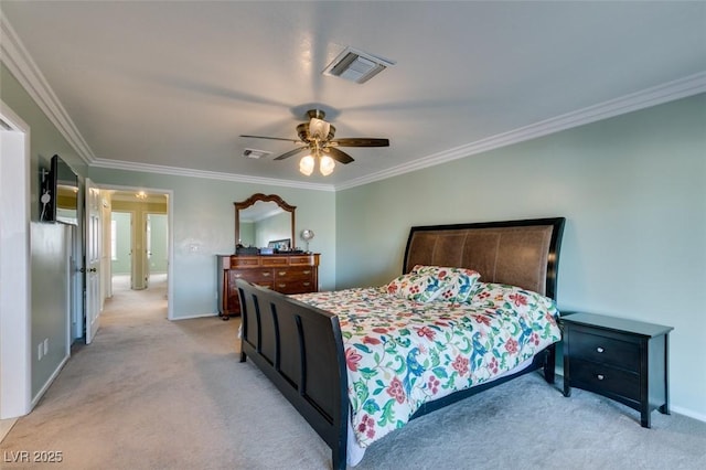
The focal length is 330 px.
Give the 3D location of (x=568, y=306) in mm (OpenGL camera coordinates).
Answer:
(2060, -680, -3186)

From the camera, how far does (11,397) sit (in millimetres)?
2373

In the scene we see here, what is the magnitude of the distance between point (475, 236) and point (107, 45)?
11.9 feet

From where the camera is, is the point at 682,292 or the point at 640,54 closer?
the point at 640,54

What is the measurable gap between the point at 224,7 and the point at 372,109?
1.51 meters

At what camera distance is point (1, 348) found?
2316 mm

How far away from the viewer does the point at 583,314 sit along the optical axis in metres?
2.95

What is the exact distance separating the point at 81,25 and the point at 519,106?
3.17m

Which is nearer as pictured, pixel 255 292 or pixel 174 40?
pixel 174 40

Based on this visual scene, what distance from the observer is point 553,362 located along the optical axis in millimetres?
3031

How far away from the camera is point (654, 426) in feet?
7.70

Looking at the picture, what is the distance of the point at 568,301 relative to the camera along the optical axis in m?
3.19

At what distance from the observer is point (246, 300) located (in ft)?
11.4

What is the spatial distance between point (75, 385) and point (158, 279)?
27.8 ft

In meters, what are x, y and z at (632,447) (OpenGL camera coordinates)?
(1.77, -1.34, -2.11)

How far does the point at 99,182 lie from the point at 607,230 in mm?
6318

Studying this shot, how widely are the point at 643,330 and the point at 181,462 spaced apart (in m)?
3.21

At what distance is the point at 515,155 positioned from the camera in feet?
12.0

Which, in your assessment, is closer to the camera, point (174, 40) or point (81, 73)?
point (174, 40)

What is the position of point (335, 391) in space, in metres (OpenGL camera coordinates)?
(-0.10, -0.89, -1.90)

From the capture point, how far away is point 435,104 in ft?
9.44
